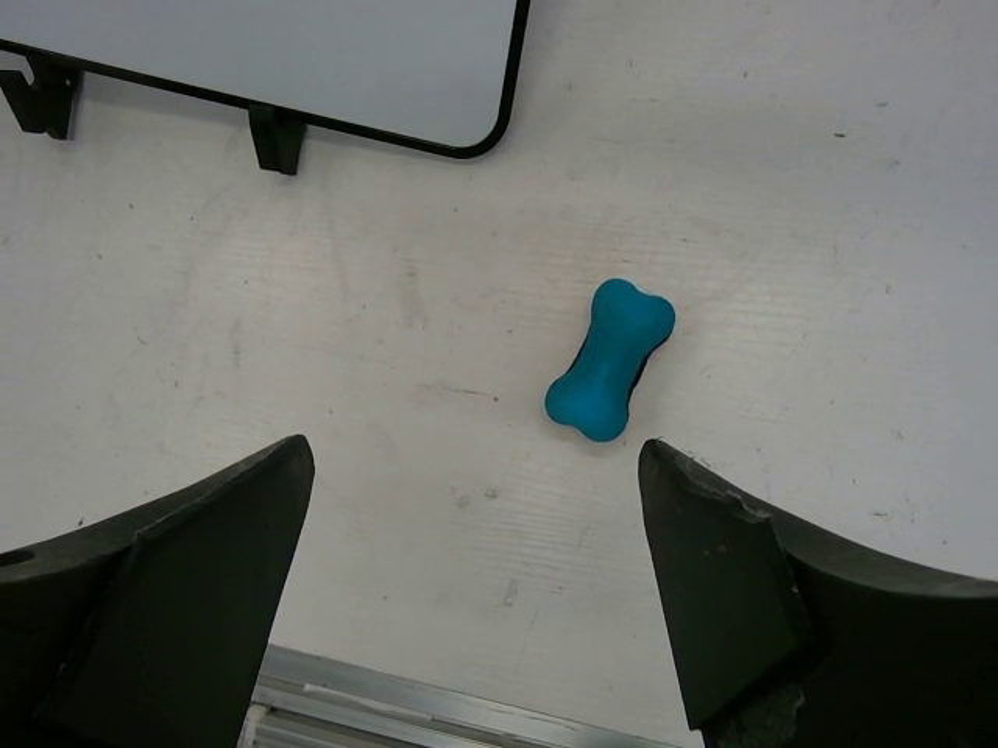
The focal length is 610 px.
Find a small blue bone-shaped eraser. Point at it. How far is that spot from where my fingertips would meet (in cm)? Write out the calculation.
Where the fingertips would meet: pixel (473, 451), depth: about 14.9 cm
Small blue bone-shaped eraser: pixel (610, 360), depth: about 27.8 cm
Forward = object depth - fingertip depth = 27.8 - 14.9 = 12.9 cm
Right of the fingertips: about 5.7 cm
Down from the fingertips: about -2.7 cm
Distance = sqrt(forward^2 + right^2 + down^2) = sqrt(12.9^2 + 5.7^2 + (-2.7)^2) = 14.4 cm
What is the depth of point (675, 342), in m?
0.294
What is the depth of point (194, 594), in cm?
9.3
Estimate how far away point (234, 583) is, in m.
0.107
